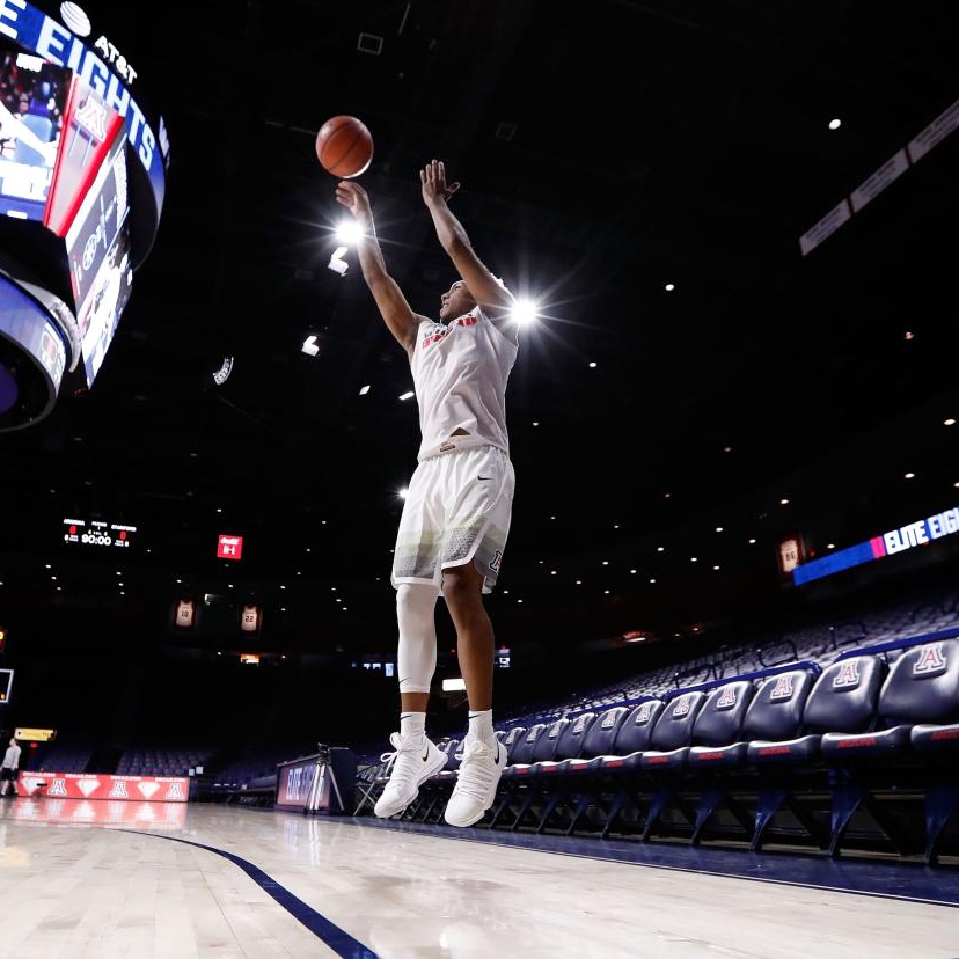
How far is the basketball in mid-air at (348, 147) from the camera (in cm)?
284.6
